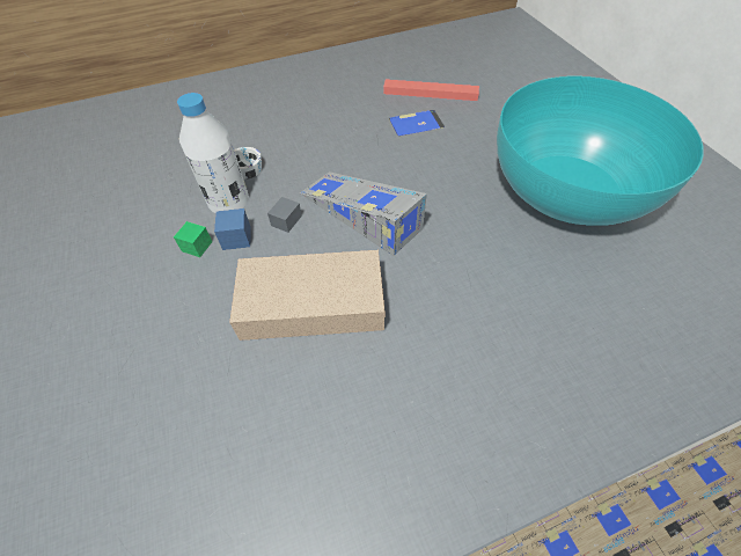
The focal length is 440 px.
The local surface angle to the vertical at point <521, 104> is 8 deg.
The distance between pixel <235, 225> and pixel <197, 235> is 5.3 cm.
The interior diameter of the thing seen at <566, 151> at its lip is 25.1 cm.
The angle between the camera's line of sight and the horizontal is 54 deg.
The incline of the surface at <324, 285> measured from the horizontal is 0 deg.
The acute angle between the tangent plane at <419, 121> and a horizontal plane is 0 deg.
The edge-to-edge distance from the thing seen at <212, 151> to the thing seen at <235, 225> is 3.1 cm.
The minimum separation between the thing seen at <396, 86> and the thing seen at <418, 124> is 4.0 cm.
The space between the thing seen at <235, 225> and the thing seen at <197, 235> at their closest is 1.5 cm.
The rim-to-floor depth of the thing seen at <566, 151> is 10.4 cm.
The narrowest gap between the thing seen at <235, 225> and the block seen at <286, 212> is 2.9 cm.
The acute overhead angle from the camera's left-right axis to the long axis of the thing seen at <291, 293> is 4 deg.
